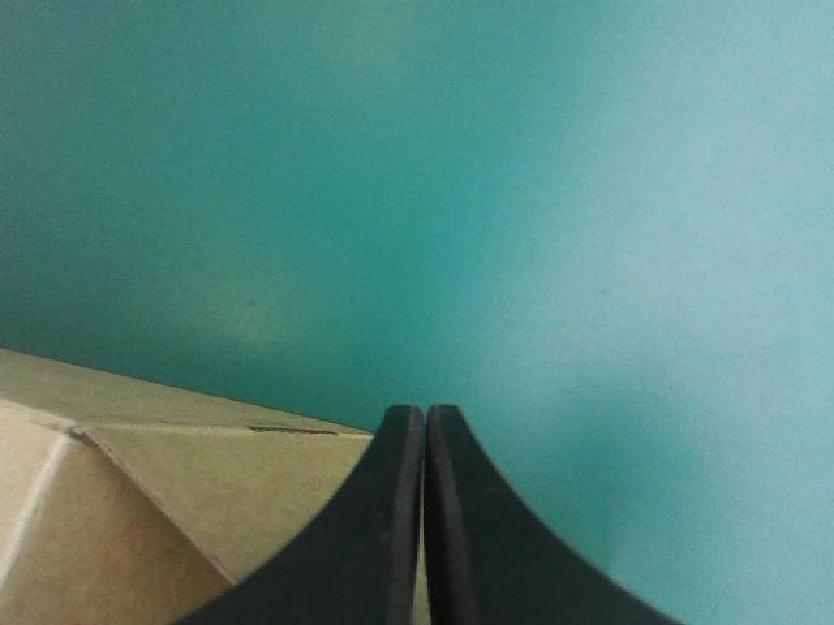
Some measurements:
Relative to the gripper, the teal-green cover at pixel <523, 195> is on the right.
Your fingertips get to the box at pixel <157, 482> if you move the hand 5 centimetres left, 1 centimetre down and 1 centimetre forward.
